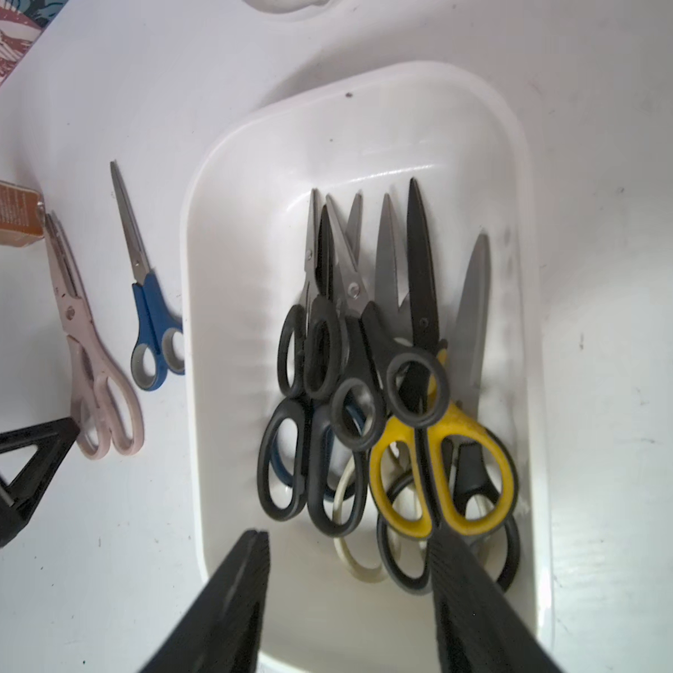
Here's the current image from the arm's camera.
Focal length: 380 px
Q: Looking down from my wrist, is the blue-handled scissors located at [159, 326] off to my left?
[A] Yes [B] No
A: A
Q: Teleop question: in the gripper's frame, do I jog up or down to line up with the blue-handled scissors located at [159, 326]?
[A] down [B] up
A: A
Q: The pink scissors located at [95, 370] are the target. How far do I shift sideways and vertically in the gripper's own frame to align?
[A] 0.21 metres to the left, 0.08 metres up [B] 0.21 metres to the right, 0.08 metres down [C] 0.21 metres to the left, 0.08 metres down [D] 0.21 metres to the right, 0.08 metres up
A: C
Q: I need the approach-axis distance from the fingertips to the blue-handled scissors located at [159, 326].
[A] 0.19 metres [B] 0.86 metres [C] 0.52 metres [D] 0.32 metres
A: A
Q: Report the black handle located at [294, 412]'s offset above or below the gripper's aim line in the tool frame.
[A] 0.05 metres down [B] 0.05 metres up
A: A
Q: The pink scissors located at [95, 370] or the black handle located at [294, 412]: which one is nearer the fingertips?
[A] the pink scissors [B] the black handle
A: B
